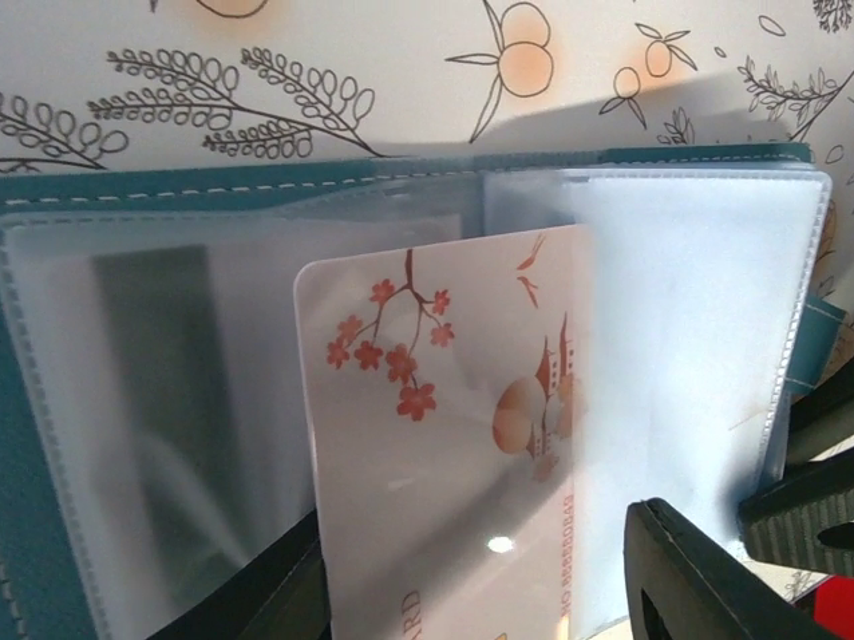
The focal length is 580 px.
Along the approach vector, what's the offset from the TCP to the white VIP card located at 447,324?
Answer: 0.6 cm
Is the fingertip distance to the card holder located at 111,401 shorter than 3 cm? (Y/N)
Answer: N
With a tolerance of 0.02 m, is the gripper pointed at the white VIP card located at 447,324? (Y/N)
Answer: N
